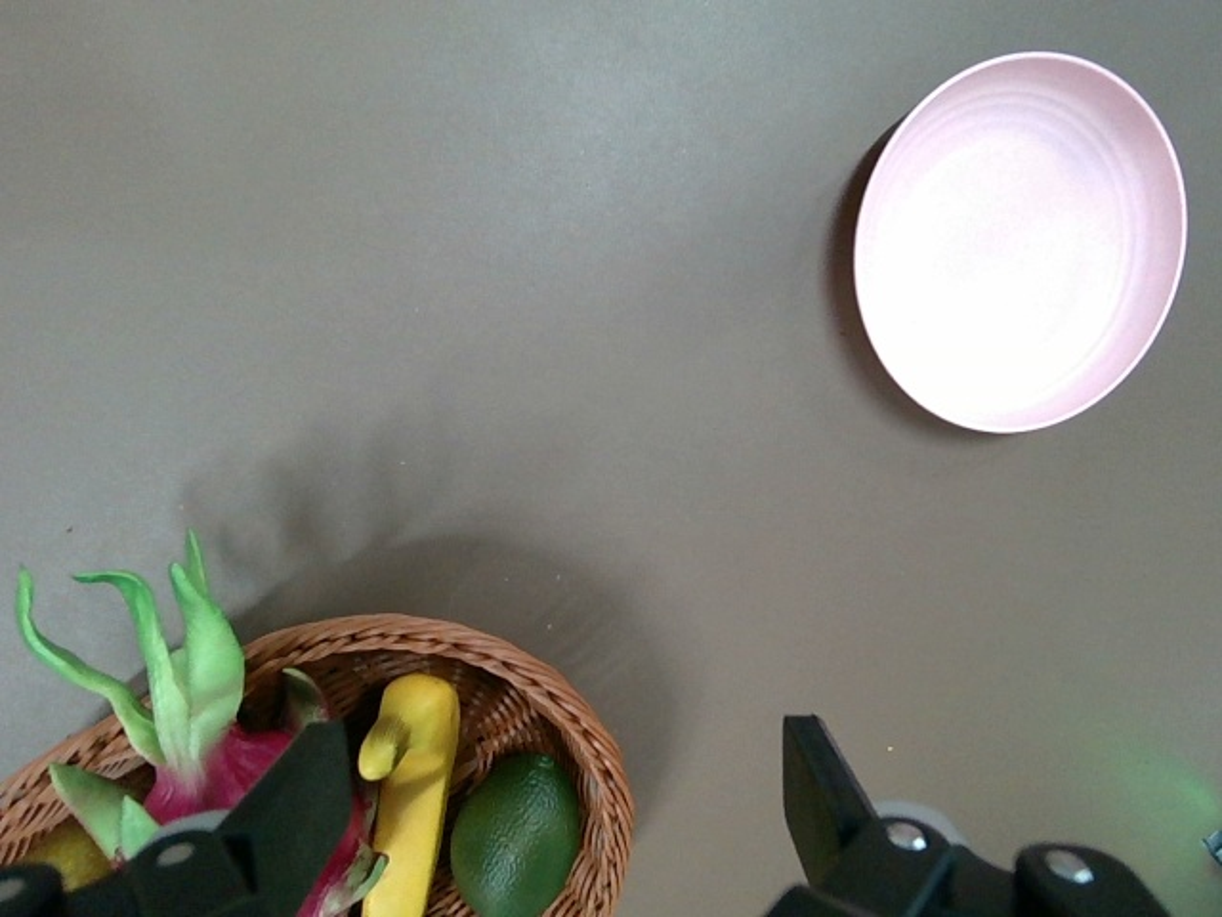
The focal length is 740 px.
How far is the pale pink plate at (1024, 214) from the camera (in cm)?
39.0
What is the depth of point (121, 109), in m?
0.335
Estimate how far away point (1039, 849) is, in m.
0.100
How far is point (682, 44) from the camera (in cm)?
36.9
